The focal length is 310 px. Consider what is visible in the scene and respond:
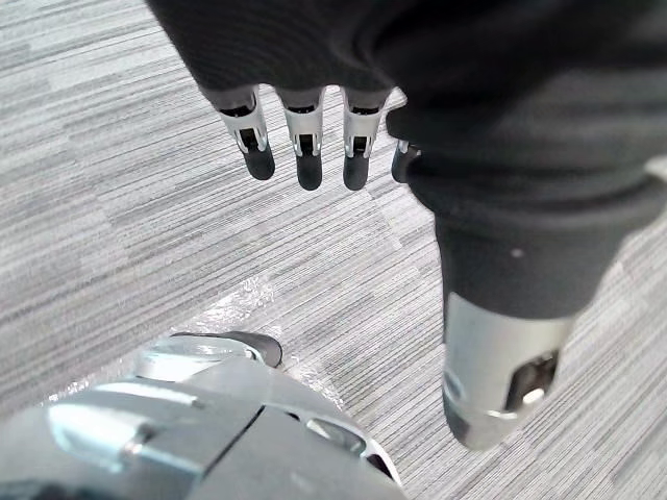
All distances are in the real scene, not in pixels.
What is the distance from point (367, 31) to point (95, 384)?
564 mm

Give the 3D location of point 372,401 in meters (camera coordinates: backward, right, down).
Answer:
(-0.517, 0.050, 0.233)

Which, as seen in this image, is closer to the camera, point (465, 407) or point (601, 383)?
point (465, 407)

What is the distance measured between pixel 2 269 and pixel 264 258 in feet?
1.17

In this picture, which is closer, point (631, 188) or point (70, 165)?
point (631, 188)

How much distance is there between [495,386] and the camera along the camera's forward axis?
0.256 ft

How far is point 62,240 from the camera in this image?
461mm

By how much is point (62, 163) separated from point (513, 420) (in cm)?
64.1

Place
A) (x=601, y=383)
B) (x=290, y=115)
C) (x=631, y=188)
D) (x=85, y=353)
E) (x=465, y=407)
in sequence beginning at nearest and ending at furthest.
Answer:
(x=631, y=188) → (x=465, y=407) → (x=290, y=115) → (x=85, y=353) → (x=601, y=383)

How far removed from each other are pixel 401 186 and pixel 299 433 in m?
0.51

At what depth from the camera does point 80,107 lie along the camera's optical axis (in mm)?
494

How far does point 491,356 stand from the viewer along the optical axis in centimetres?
7.4

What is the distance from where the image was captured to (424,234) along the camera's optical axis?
0.60 metres

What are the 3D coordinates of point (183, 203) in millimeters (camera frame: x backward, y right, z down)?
(-506, -254, -90)

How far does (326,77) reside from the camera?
0.08 meters

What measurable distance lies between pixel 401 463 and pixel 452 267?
1.794 feet

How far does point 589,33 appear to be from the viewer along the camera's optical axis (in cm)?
4.0

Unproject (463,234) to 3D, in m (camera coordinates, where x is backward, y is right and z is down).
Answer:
(-0.063, 0.024, -0.005)

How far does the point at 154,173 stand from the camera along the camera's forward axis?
1.649 ft

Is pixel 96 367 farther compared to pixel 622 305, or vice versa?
pixel 622 305

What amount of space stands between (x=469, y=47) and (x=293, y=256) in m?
0.50

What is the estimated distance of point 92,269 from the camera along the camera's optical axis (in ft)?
1.52

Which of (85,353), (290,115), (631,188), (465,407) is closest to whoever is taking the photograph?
(631,188)
